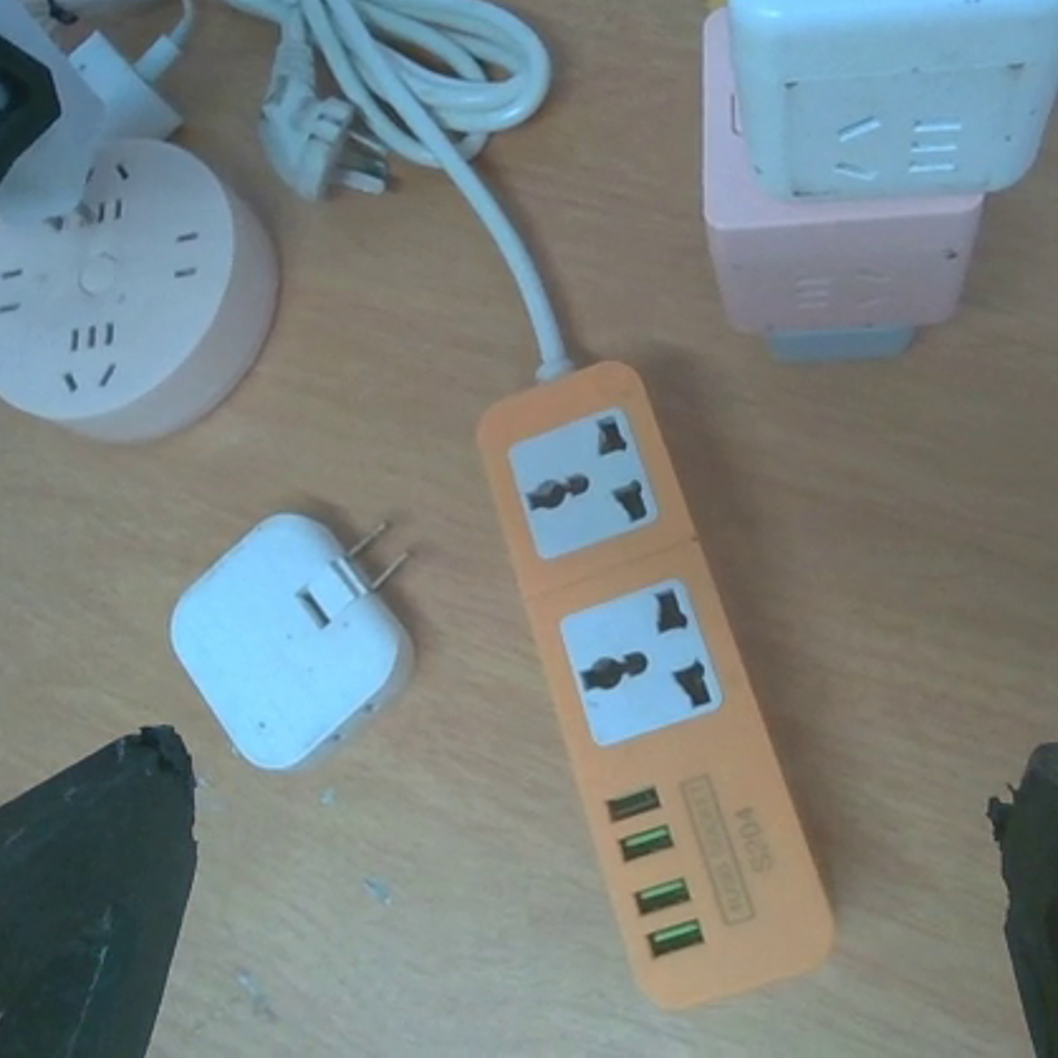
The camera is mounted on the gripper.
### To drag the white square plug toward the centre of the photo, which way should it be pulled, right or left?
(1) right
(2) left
(1) right

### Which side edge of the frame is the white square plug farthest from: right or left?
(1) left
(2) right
(2) right

